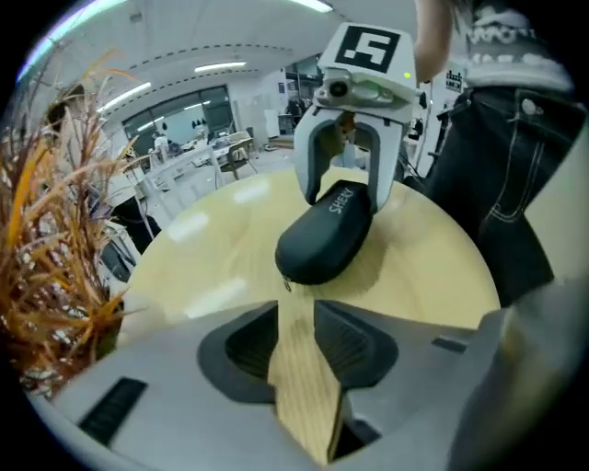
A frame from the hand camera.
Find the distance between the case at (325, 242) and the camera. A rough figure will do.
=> Somewhere near 103 millimeters.
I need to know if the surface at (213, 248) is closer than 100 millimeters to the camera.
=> no
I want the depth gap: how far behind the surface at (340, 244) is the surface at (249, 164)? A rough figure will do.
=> Something like 2787 millimeters.
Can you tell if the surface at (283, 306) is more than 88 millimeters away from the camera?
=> yes
